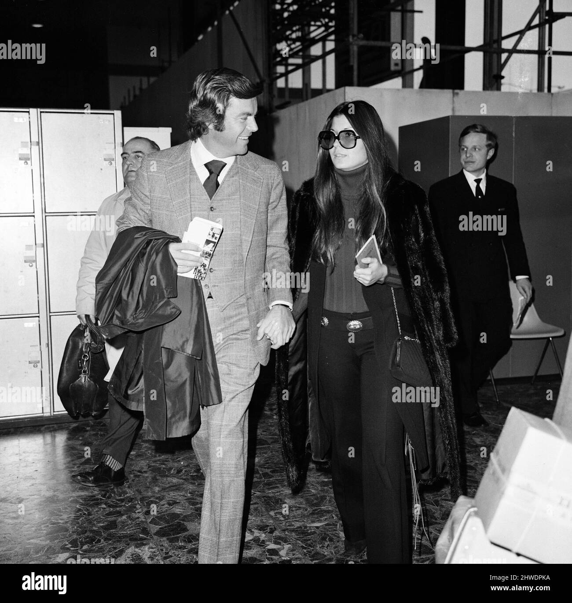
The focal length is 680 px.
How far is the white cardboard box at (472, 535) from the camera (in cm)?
179.0
